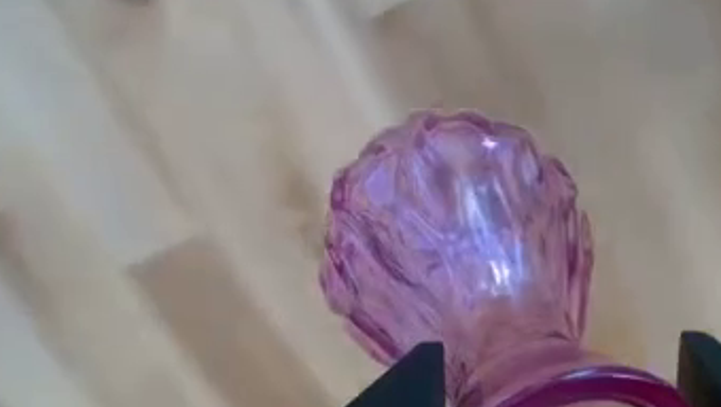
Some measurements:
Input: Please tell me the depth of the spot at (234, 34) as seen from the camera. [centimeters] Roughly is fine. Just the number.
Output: 28
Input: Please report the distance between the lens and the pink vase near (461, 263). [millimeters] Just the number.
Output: 125
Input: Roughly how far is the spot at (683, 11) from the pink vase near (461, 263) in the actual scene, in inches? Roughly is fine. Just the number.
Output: 7
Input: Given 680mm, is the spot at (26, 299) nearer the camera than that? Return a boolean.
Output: true
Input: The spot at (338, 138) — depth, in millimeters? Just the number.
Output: 286
